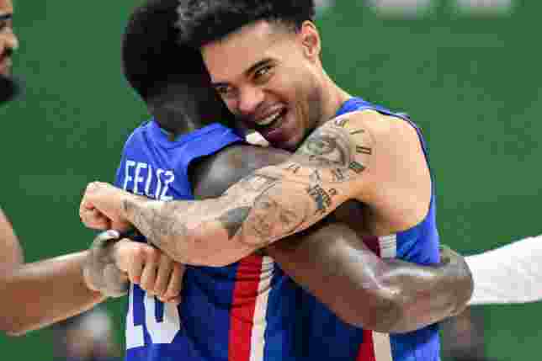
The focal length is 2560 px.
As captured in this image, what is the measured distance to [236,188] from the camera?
21.0 ft

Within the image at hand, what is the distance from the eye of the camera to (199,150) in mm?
6560

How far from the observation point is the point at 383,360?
6831mm

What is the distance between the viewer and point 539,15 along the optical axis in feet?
69.3

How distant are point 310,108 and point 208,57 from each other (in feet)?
1.18

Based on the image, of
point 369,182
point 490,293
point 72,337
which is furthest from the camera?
point 72,337

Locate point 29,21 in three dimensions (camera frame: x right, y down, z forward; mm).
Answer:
(-2021, -1329, 21394)

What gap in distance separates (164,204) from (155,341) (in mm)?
453

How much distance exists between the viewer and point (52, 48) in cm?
2134

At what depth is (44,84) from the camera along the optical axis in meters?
21.3

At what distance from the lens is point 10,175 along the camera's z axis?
69.5ft

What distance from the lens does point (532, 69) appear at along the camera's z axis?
21030 mm

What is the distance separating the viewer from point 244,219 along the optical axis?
6.26m

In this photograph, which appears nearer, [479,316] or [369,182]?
[369,182]

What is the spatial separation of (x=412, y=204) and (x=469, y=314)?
41.9 ft

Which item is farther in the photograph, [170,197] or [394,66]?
[394,66]

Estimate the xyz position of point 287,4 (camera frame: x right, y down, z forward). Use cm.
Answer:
(4, -48, 700)

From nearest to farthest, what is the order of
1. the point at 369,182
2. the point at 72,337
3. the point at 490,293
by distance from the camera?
the point at 369,182 < the point at 490,293 < the point at 72,337

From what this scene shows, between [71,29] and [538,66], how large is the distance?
3.90m

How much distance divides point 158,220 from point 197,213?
195mm

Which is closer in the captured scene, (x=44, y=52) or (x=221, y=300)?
(x=221, y=300)

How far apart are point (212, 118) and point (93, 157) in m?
14.3

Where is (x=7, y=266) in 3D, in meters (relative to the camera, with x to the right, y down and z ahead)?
(-0.77, 0.25, 7.49)
